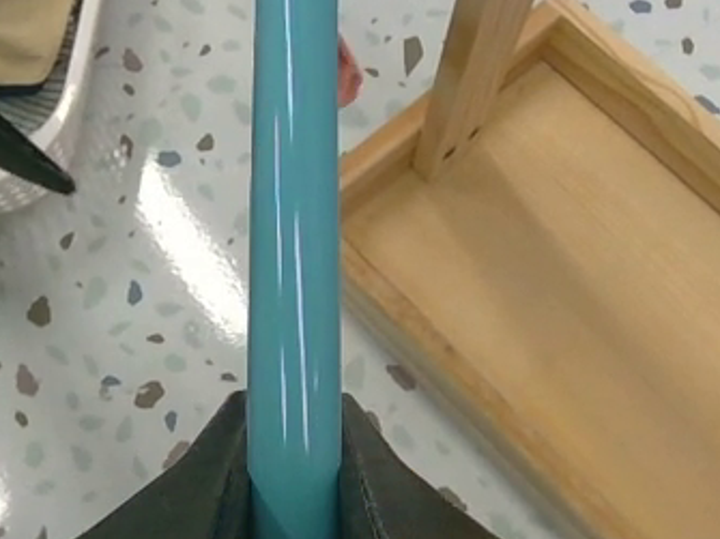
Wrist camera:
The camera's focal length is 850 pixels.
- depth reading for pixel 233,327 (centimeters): 51
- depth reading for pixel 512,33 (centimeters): 45
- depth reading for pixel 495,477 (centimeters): 49
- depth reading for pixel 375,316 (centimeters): 48
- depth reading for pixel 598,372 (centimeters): 51
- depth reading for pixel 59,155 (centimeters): 49
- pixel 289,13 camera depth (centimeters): 12
